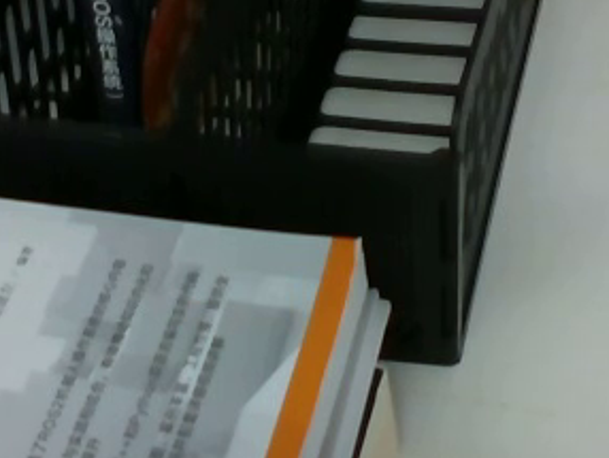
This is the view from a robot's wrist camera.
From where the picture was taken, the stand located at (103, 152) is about 0.384 m away.
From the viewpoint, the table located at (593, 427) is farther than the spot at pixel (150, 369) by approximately 0.065 m.
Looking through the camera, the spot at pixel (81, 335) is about 0.349 m away.
